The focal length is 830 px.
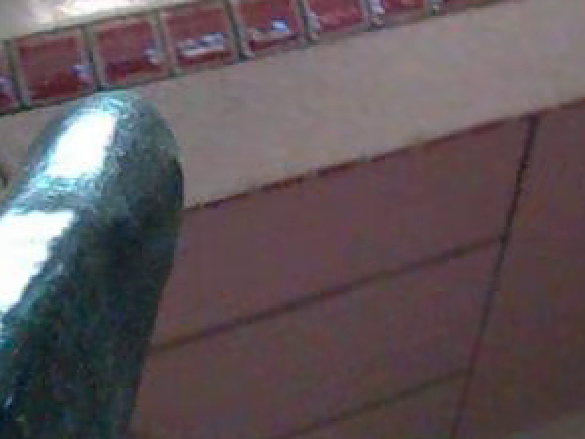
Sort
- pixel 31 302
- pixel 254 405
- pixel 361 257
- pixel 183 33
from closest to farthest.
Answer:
1. pixel 31 302
2. pixel 183 33
3. pixel 361 257
4. pixel 254 405

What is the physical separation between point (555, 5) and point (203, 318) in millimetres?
258

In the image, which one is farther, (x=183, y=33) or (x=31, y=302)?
(x=183, y=33)

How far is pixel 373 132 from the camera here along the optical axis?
0.902ft

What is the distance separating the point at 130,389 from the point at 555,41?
22.0 cm

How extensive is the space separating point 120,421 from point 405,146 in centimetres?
21.4

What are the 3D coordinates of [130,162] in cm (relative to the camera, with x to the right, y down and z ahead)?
(-1.7, -0.6, 8.8)

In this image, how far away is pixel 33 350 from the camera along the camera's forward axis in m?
0.066

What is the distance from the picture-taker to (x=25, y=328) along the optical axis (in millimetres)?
66

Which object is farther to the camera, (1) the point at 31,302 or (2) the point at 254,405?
(2) the point at 254,405

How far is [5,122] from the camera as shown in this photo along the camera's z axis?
0.223 meters

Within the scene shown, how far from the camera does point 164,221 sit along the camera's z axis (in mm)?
95

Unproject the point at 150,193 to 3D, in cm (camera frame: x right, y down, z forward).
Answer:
(-1.5, -0.3, 9.0)

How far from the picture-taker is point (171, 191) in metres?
0.097

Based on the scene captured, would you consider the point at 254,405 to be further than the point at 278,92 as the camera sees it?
Yes

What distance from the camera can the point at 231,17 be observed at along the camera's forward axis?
23.0cm

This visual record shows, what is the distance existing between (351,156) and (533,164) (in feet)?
0.594

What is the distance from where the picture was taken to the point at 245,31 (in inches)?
9.06

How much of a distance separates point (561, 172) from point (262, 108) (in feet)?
0.817

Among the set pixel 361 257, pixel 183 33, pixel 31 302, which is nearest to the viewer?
pixel 31 302

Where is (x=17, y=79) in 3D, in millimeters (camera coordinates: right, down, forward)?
(-71, -37, 220)

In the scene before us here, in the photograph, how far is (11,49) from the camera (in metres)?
0.220
